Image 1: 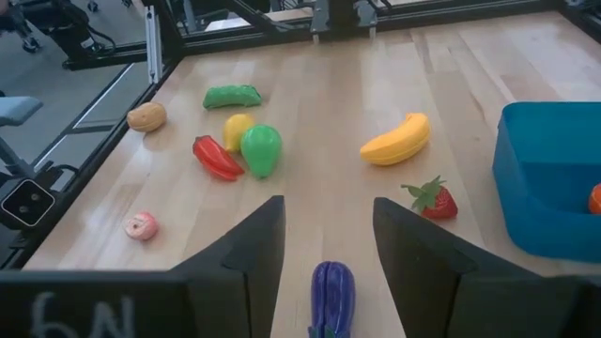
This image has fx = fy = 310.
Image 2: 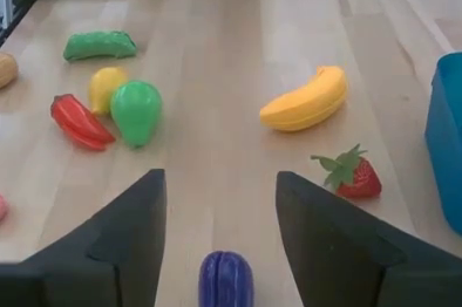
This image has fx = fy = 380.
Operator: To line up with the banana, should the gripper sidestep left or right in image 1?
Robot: Right.
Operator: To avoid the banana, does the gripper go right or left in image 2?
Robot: Left.
